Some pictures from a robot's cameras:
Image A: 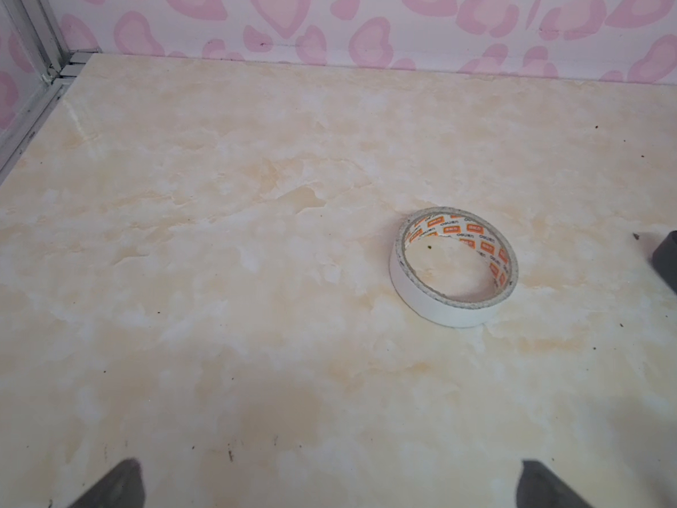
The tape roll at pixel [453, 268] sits 24cm from the gripper's fingertips.
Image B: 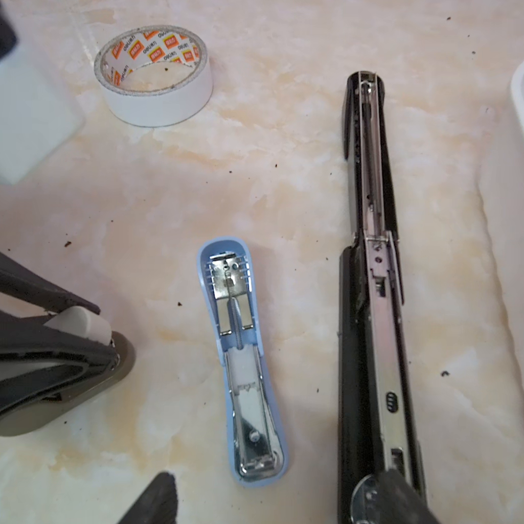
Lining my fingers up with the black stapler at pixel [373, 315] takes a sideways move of 5cm right.
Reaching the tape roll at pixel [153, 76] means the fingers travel 10cm left, 11cm up and 29cm forward.
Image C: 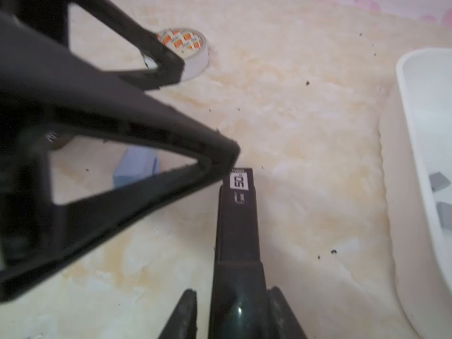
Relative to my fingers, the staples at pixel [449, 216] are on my right.
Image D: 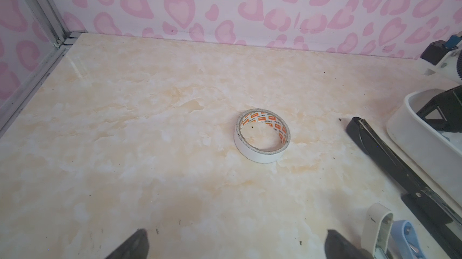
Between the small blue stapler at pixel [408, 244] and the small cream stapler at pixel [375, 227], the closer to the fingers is the small cream stapler.
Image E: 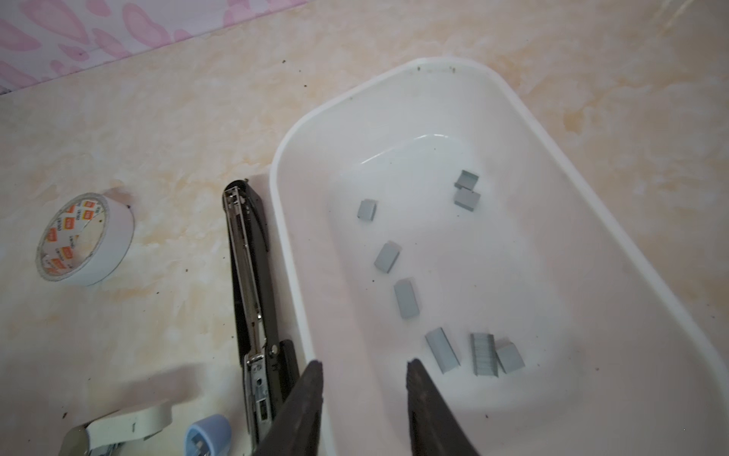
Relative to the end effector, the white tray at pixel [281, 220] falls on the left.
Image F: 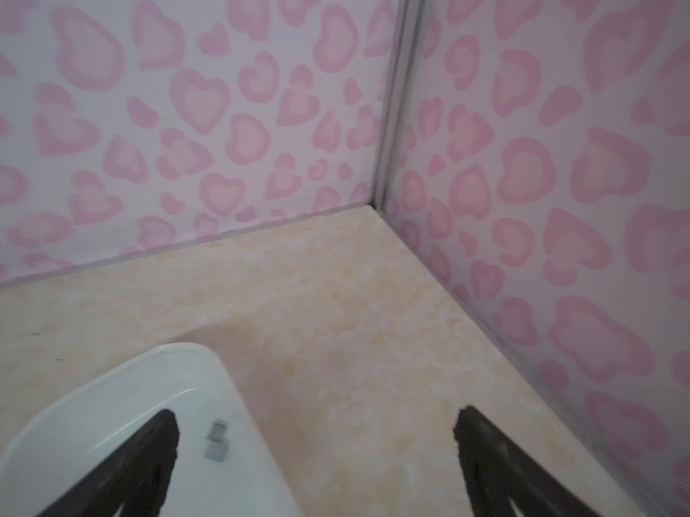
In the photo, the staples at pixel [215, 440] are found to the left of the gripper.
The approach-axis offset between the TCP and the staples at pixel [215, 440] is 11cm.
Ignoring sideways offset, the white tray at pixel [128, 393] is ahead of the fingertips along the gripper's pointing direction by 12cm.
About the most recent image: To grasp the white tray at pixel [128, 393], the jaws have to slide left.
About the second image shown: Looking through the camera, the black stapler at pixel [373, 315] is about 17cm away.
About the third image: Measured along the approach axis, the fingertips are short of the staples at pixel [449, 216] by 9cm.
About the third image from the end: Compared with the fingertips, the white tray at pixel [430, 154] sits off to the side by 33cm right.
